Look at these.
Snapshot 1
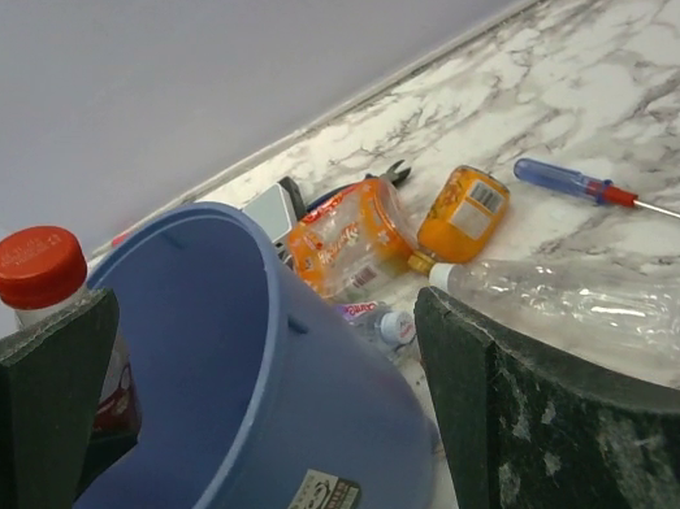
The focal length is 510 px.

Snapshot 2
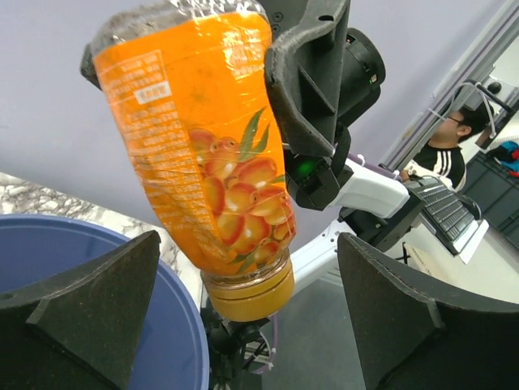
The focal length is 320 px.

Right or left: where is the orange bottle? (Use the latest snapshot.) left
